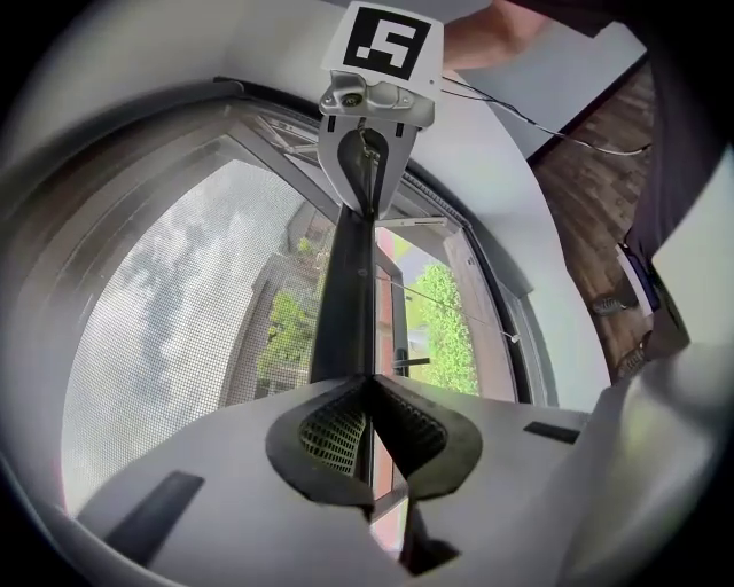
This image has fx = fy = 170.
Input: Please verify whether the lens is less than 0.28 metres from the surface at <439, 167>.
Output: no
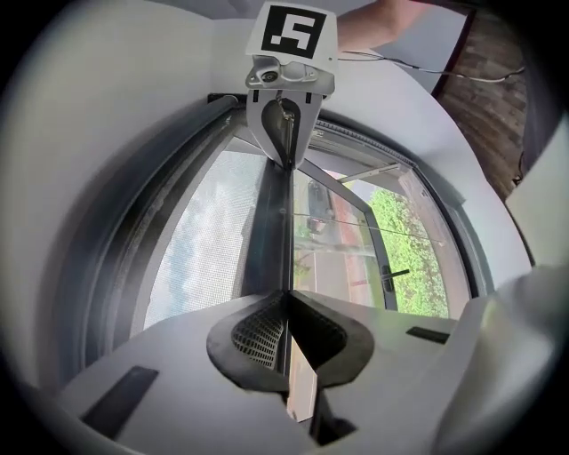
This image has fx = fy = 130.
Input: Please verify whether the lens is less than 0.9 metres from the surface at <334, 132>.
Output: yes
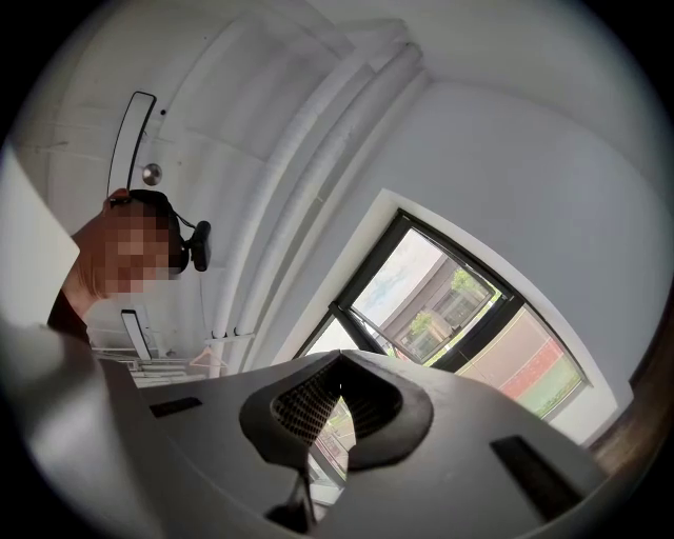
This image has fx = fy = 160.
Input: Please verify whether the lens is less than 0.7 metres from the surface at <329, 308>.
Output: no
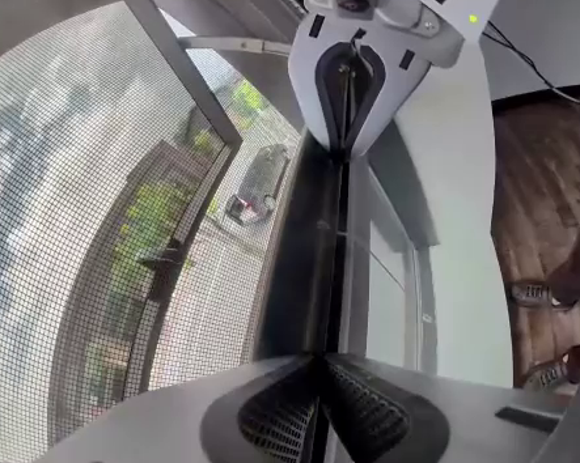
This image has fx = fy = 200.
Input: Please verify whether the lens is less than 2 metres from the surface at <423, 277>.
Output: yes
